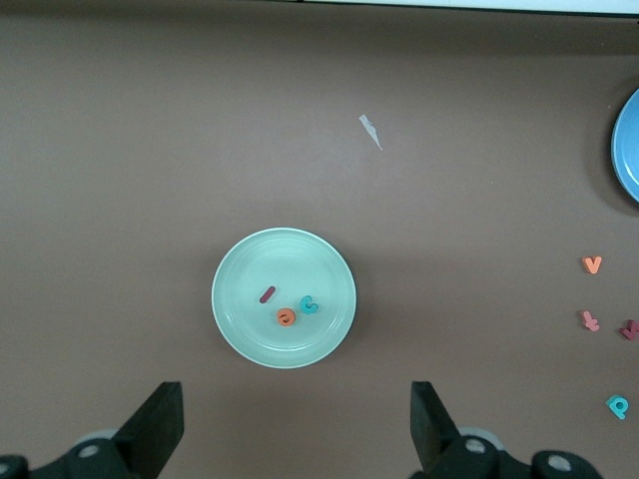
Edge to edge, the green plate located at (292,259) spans 0.20 m.
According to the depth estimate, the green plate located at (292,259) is 0.54 m from the camera.
